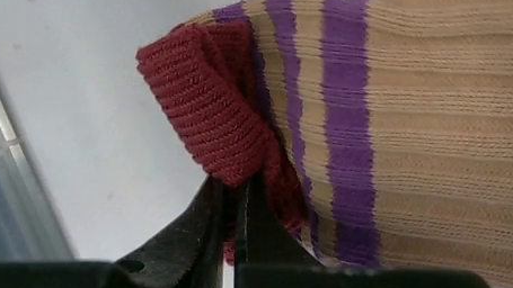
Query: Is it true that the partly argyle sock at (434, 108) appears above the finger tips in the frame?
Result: Yes
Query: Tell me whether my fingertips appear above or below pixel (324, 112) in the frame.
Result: Below
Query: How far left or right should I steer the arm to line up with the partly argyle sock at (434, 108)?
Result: Right: 4.6 centimetres
